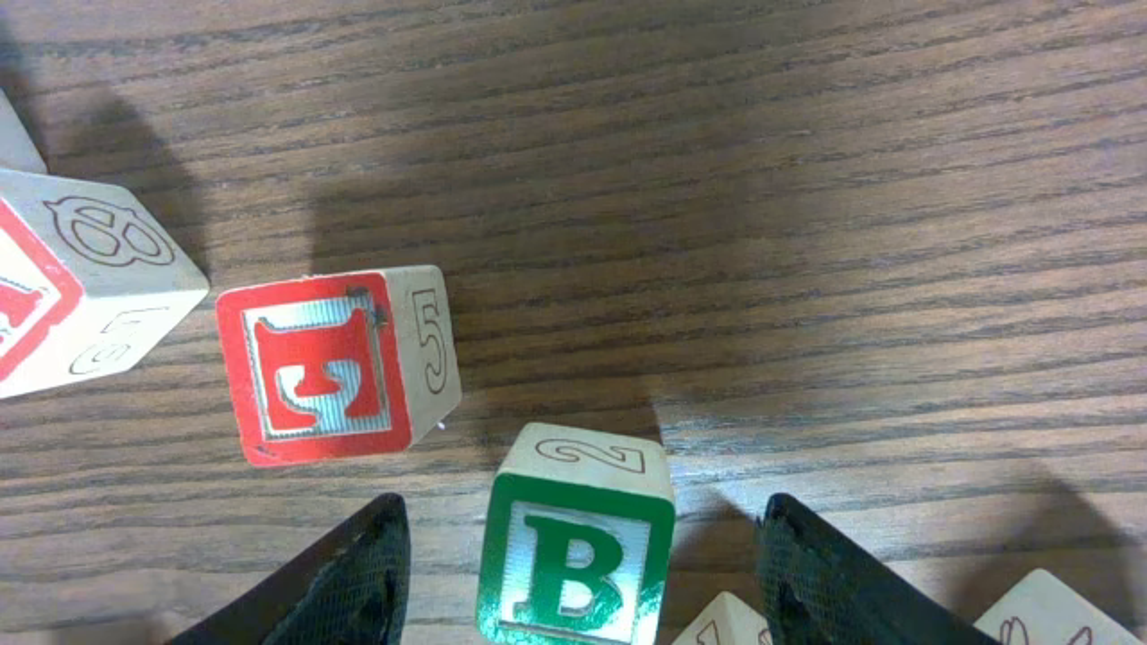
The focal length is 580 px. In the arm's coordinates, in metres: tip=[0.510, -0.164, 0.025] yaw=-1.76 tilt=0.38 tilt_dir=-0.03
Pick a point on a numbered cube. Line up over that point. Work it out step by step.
Numbered cube: at (579, 518)
Spot straight below the gripper: (572, 529)
Offset right in the image ≈ 0.001 m
Offset up in the image ≈ 0.002 m
Image right, in the arm's axes = (cos(yaw), sin(yaw)) = (cos(-1.76), sin(-1.76)) = (-0.188, -0.982)
Image up, in the arm's axes = (-sin(yaw), cos(yaw)) = (0.982, -0.188)
Move = offset right × image right + offset up × image up = 0.001 × (-0.188, -0.982) + 0.002 × (0.982, -0.188) = (0.002, -0.001) m
Target = tip + move = (0.510, -0.164) + (0.002, -0.001) = (0.512, -0.165) m
Length of the move = √(0.002² + (-0.001)²) = 0.002 m
Lined up before moving (within 0.02 m)? 0.002 < 0.02, so yes
